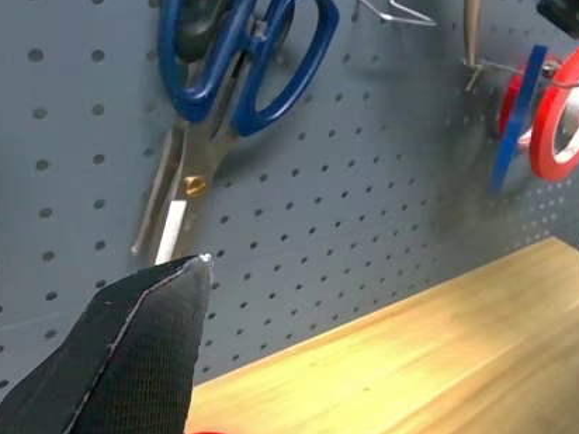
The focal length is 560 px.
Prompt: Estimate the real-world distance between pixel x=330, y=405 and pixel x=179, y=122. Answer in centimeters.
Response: 24.5 cm

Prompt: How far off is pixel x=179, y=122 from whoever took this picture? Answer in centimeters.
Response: 25.9 cm

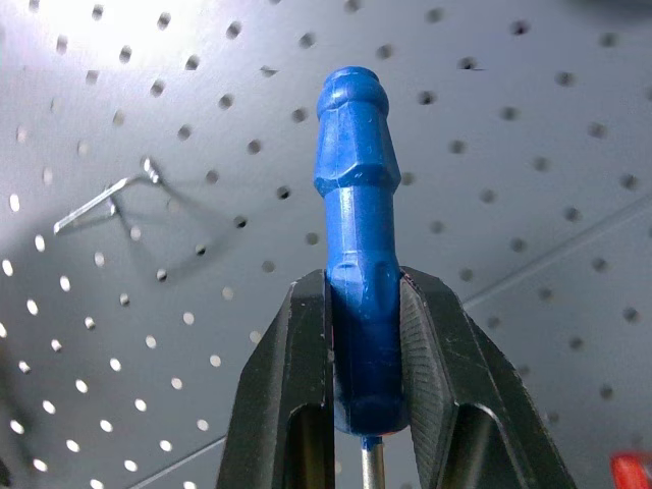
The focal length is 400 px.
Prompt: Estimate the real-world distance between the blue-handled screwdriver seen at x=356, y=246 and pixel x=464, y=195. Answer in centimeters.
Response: 12.7 cm

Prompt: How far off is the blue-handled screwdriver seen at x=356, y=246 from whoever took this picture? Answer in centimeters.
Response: 9.3 cm

